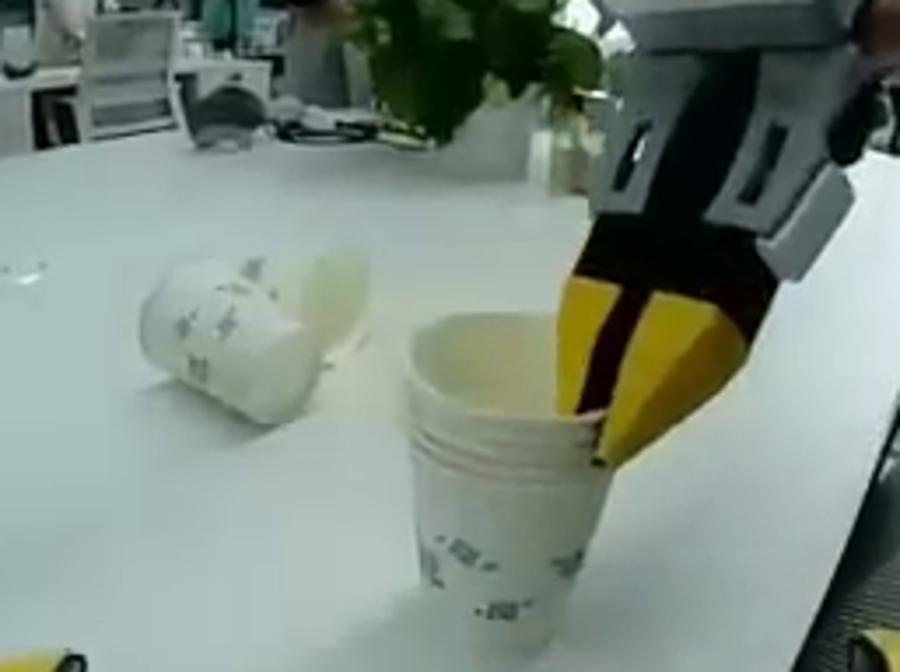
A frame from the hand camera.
[request] Sweeping the plant away from the white paper cup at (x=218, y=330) means moving it which way in the image, right or left?
[reply] right
[request] If the white paper cup were pushed directly toward the centre of the photo, which way would it move in the image, left or right?
[reply] right
[request] If you spun the picture half a turn, which of the white paper cup or the plant would sit higher in the frame?
[reply] the white paper cup
